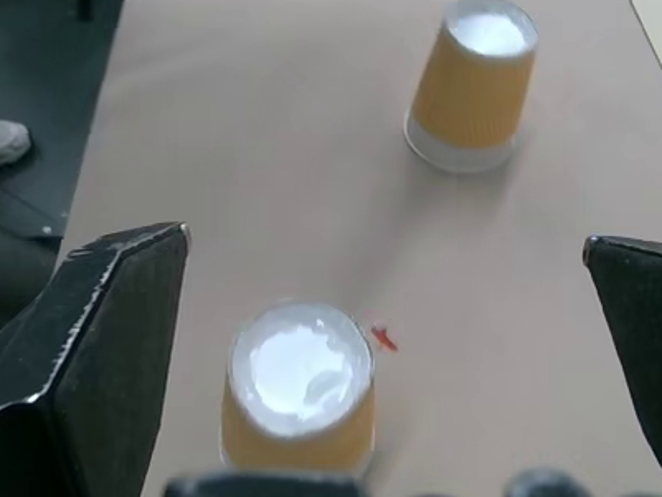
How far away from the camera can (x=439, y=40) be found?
13.80 inches

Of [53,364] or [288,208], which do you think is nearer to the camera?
[53,364]

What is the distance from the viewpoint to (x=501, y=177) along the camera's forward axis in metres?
0.396

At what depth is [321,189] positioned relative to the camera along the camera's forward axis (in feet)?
1.249

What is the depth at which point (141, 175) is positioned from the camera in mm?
374

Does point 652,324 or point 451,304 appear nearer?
point 652,324

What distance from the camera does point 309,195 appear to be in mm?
378

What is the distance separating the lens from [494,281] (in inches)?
13.99

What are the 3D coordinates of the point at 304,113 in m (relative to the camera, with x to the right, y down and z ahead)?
(-0.016, -0.086, 0.412)

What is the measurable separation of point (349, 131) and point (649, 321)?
33.4 centimetres

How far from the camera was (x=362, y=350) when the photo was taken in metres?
0.243

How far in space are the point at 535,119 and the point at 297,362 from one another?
26.8 centimetres

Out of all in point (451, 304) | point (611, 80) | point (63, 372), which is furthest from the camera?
point (611, 80)

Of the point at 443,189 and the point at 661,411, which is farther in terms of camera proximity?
the point at 443,189

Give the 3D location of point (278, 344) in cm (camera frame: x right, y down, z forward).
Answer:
(-1.9, 3.5, 24.5)

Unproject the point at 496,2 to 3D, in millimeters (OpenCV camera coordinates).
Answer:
(94, -140, 361)

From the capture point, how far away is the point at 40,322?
0.066 meters

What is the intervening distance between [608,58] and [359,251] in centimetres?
25.8

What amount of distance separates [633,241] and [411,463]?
0.755 ft

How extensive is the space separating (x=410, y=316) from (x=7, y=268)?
0.313 meters

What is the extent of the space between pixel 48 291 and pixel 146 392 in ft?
0.061

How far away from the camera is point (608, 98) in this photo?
0.442 meters

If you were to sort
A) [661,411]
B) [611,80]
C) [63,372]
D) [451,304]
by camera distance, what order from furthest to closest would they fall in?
1. [611,80]
2. [451,304]
3. [661,411]
4. [63,372]
